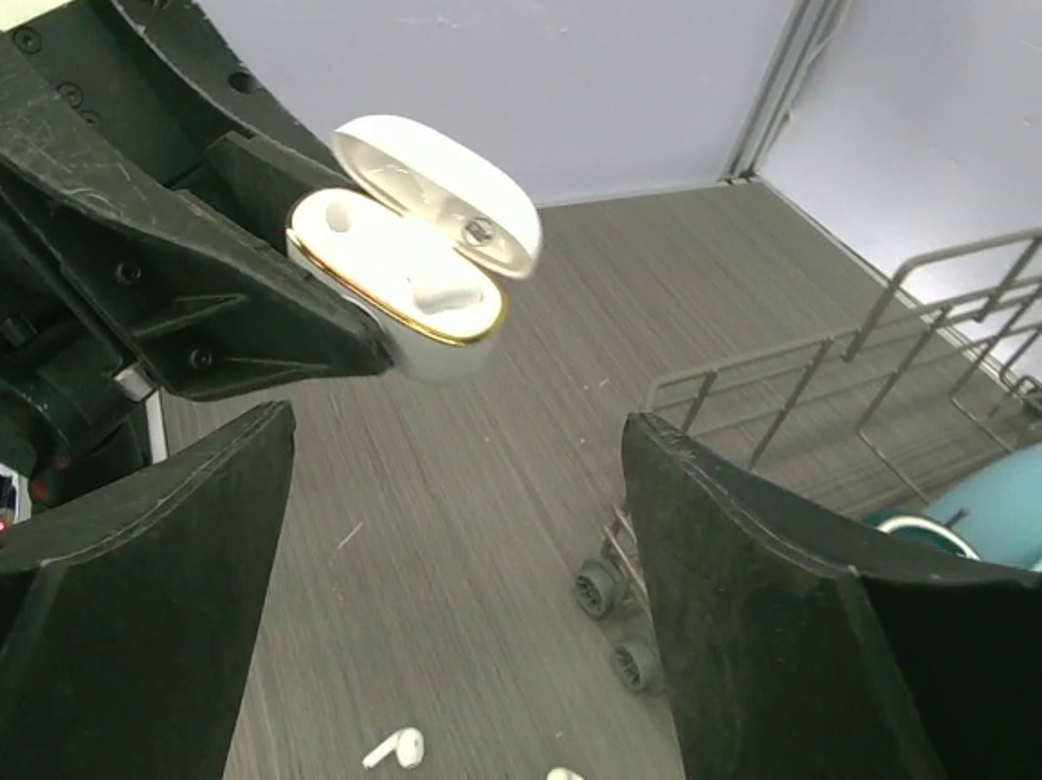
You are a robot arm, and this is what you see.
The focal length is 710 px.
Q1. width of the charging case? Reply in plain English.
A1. In reality, the charging case is 50 mm wide.

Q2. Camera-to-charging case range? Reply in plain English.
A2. The estimated depth of the charging case from the camera is 155 mm.

